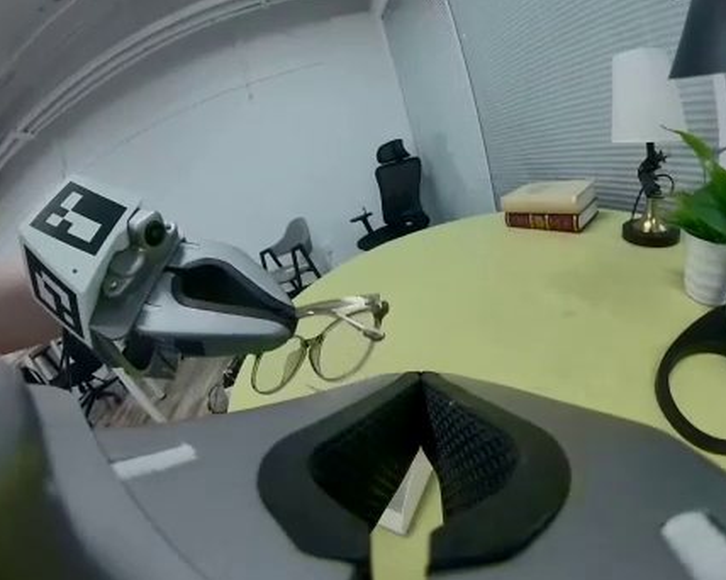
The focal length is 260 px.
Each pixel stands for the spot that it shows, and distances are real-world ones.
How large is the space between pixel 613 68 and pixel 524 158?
2.378ft

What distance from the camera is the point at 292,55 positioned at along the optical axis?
6.146 ft

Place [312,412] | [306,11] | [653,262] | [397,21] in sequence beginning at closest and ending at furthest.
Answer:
[312,412]
[653,262]
[397,21]
[306,11]

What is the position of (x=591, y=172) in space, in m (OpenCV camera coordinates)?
(0.758, -0.375, 0.581)

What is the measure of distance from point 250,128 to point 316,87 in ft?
2.44

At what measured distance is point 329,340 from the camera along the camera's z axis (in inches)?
18.64

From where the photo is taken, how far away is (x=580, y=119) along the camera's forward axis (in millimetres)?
521

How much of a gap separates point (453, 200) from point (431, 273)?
4.895ft

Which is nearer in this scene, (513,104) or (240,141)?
(513,104)

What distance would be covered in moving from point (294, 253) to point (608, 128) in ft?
6.54

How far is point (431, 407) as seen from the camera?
0.344ft

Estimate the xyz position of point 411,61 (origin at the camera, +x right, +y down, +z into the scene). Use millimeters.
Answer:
(296, -1773, 1495)

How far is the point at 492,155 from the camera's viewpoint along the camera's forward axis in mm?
1092

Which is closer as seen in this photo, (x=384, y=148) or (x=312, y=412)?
(x=312, y=412)

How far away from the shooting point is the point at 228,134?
83.97 inches

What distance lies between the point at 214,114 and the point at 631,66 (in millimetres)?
2984

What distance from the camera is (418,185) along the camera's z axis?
77.59 inches

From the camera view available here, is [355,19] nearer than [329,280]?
No

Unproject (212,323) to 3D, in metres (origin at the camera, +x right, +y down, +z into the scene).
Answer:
(-0.097, 0.024, 0.164)

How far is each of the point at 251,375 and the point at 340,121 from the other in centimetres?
241.4

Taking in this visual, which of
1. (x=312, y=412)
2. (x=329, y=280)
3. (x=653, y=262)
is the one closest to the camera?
(x=312, y=412)

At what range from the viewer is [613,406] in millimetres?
170

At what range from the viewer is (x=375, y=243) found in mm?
2095
